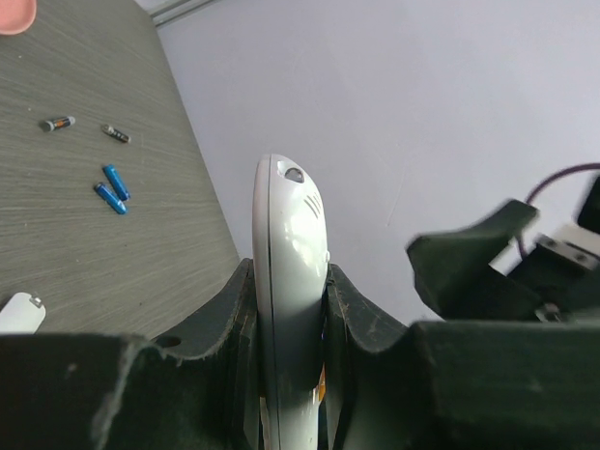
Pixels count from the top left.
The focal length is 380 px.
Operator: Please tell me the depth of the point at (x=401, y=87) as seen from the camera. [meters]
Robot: roughly 0.754 m
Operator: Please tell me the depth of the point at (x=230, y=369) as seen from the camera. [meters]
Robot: roughly 0.073 m
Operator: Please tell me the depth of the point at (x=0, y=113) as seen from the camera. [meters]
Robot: roughly 0.306 m
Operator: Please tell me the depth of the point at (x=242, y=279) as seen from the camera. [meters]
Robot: roughly 0.123 m
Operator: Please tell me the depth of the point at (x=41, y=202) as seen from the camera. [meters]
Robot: roughly 0.314 m
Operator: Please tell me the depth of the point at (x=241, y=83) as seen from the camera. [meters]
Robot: roughly 0.789 m
